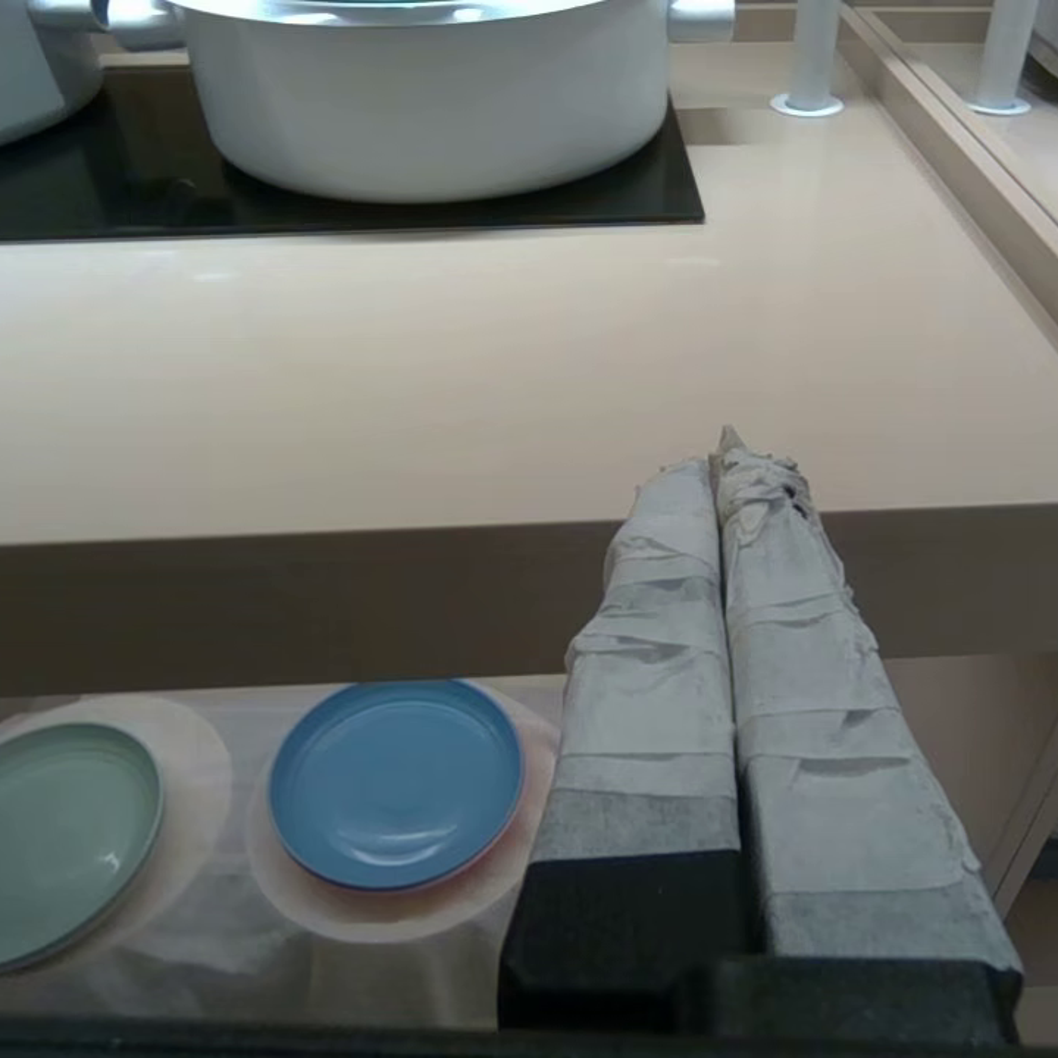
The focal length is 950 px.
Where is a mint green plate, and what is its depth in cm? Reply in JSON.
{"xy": [28, 835], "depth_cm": 70.4}
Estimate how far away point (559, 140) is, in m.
0.563
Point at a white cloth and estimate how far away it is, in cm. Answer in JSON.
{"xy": [238, 942], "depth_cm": 66.3}
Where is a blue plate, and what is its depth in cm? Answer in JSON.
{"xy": [394, 783], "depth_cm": 73.7}
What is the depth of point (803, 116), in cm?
70.4
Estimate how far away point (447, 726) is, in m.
0.770
